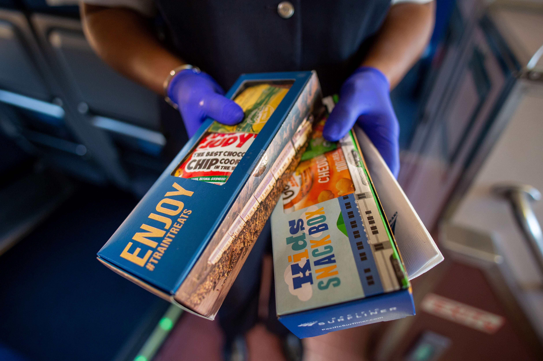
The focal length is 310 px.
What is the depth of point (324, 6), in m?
0.399
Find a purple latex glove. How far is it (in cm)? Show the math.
Location: (367, 113)
Opposite edges: (350, 75), (395, 176)
Size in pixels = sqrt((395 - 350)**2 + (176 - 75)**2) = 111 px
Physical size ~ 14.5 cm
Depth = focal length * physical size / size in pixels = 310 * 14.5 / 111 = 40.5 cm
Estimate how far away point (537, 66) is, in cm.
37.9
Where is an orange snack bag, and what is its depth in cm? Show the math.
Location: (317, 181)
Opposite edges: (283, 202), (346, 164)
Size in pixels = sqrt((346 - 283)**2 + (202 - 164)**2) = 74 px
Physical size ~ 7.7 cm
Depth = focal length * physical size / size in pixels = 310 * 7.7 / 74 = 32.3 cm
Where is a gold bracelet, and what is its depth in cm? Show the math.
Location: (171, 77)
Opposite edges: (164, 99), (187, 64)
Size in pixels = sqrt((187 - 164)**2 + (99 - 64)**2) = 42 px
Physical size ~ 6.3 cm
Depth = focal length * physical size / size in pixels = 310 * 6.3 / 42 = 46.5 cm
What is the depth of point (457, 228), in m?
0.539
